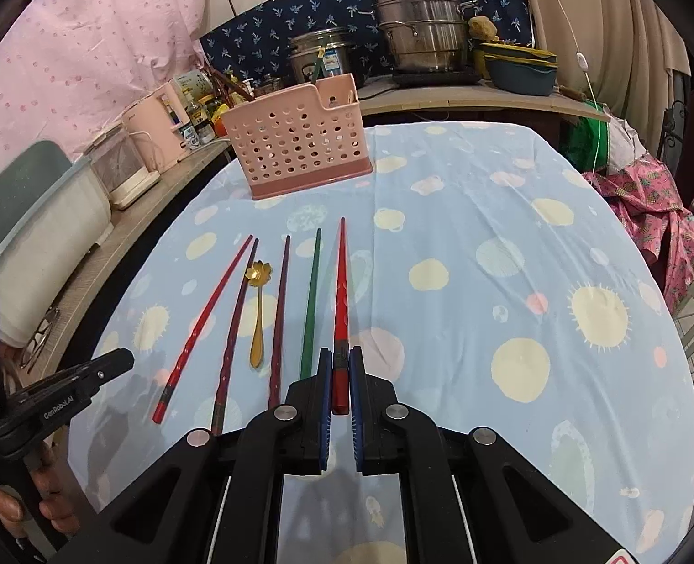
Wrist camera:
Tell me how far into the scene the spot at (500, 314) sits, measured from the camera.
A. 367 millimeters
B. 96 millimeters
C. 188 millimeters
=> C
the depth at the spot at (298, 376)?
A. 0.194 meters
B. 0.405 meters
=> A
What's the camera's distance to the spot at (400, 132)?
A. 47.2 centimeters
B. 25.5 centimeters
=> A
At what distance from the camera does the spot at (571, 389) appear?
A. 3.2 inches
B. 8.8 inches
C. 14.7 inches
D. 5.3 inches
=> D
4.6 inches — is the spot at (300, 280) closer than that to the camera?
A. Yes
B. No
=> B
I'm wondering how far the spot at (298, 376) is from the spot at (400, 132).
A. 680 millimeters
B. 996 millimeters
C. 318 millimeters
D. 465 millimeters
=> D
